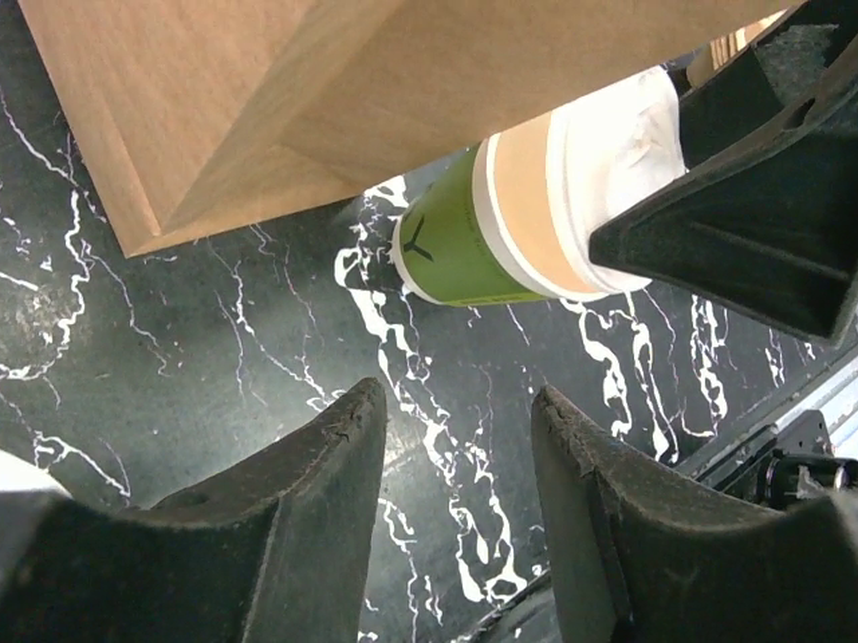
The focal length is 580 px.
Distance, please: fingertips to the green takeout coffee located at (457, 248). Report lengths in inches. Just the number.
5
